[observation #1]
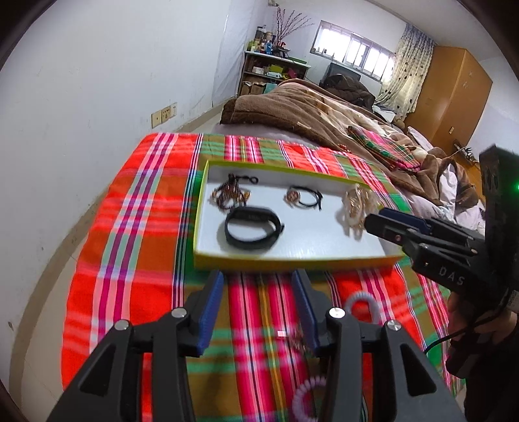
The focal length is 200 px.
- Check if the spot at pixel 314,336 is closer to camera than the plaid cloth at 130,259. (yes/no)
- Yes
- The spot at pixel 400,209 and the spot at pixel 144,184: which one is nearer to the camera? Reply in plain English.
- In the depth comparison of the spot at pixel 400,209 and the spot at pixel 144,184, the closer one is the spot at pixel 144,184.
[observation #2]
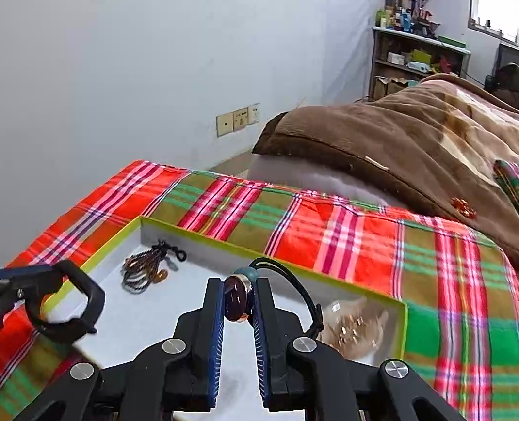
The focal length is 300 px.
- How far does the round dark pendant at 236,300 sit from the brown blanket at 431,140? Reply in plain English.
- The distance from the brown blanket at 431,140 to the round dark pendant at 236,300 is 575mm.
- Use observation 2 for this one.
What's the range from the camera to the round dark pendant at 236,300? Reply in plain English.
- The camera's distance to the round dark pendant at 236,300 comes out to 120mm.
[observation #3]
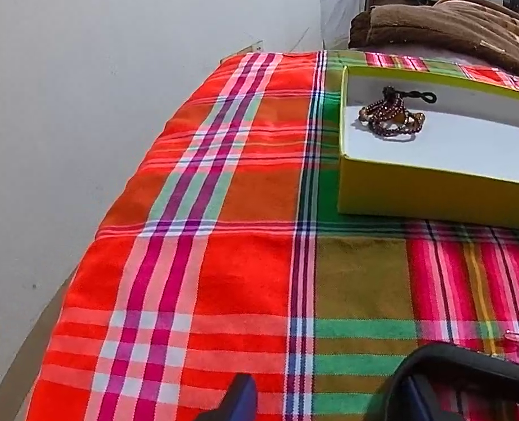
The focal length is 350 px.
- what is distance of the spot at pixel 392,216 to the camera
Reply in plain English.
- The camera is separated from the spot at pixel 392,216 by 166mm.
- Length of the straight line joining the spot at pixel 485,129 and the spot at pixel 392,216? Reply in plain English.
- The distance of the spot at pixel 485,129 from the spot at pixel 392,216 is about 146mm.
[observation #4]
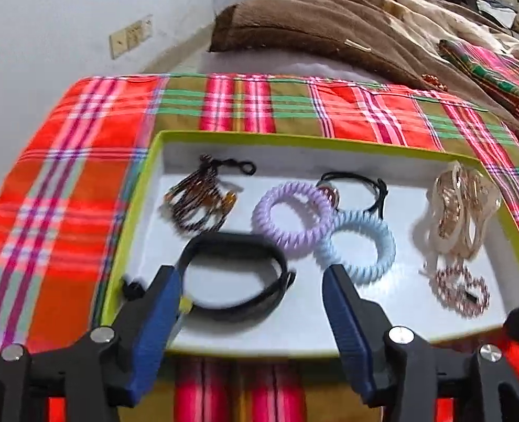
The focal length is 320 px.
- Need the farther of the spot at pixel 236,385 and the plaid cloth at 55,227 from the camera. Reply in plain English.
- Comparing the spot at pixel 236,385 with the plaid cloth at 55,227, the object at greater depth is the plaid cloth at 55,227.
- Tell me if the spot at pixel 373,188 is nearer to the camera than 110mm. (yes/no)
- No
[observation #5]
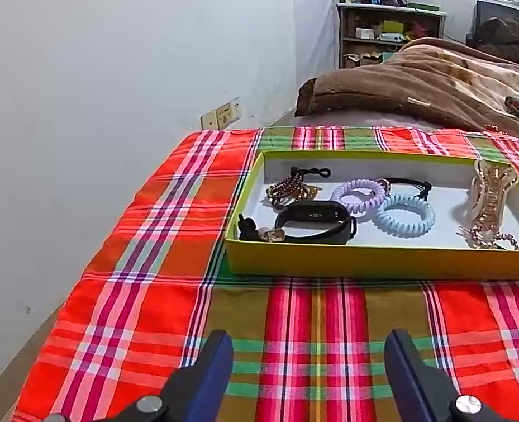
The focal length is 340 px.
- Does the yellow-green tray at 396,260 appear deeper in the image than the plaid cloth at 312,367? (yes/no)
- Yes
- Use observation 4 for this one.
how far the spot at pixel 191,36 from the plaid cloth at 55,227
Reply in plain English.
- The vector from the spot at pixel 191,36 to the plaid cloth at 55,227 has a length of 1460mm.
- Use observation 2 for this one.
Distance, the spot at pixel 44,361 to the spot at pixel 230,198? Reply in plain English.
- The direct distance between the spot at pixel 44,361 and the spot at pixel 230,198 works out to 280mm.
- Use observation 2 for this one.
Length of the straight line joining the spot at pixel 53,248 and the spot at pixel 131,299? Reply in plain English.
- Taking depth into account, the spot at pixel 53,248 and the spot at pixel 131,299 are 141mm apart.
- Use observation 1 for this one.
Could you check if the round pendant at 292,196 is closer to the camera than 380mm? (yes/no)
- Yes
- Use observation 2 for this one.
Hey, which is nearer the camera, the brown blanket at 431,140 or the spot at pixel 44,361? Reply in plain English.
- Of the brown blanket at 431,140 and the spot at pixel 44,361, nearest the camera position is the spot at pixel 44,361.
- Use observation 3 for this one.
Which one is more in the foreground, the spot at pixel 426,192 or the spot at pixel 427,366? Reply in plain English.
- Between the spot at pixel 426,192 and the spot at pixel 427,366, the one more in the foreground is the spot at pixel 427,366.
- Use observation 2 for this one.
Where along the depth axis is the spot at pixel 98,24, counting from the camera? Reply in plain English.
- The spot at pixel 98,24 sits 638mm from the camera.
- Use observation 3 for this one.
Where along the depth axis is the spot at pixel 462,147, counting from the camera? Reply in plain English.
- From the lens, the spot at pixel 462,147 is about 210mm away.
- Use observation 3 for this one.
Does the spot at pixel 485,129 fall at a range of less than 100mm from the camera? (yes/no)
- No
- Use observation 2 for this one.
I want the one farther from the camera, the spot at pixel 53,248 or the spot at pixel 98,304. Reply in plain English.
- Measured from the camera, the farther of the spot at pixel 53,248 and the spot at pixel 98,304 is the spot at pixel 53,248.
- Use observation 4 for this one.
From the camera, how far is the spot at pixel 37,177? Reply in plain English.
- The range from the camera to the spot at pixel 37,177 is 222mm.
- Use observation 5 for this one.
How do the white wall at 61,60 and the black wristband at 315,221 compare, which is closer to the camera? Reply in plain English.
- Between the black wristband at 315,221 and the white wall at 61,60, the nearer to the camera turns out to be the black wristband.
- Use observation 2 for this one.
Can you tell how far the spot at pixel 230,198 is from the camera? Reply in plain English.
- From where the picture was taken, the spot at pixel 230,198 is about 369mm away.
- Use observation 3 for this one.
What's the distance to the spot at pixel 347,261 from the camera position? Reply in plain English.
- The camera sees the spot at pixel 347,261 at a depth of 150mm.
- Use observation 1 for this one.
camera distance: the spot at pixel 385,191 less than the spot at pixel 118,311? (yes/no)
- No
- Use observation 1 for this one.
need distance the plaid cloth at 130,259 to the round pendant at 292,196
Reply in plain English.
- The vector from the plaid cloth at 130,259 to the round pendant at 292,196 has a length of 219mm.
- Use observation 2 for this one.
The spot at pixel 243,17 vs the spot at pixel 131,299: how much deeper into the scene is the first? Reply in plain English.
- The front-to-back separation from the spot at pixel 131,299 back to the spot at pixel 243,17 is 748mm.
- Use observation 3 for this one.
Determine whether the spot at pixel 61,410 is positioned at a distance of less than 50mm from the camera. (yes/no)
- No
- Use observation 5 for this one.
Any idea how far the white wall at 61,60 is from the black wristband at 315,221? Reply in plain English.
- The actual distance between the white wall at 61,60 and the black wristband at 315,221 is close to 772mm.
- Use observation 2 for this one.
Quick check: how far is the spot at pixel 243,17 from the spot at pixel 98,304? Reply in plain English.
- The spot at pixel 98,304 lies at a distance from the spot at pixel 243,17 of about 1179mm.
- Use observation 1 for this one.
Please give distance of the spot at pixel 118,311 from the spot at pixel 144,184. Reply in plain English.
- The spot at pixel 118,311 and the spot at pixel 144,184 are 176mm apart.
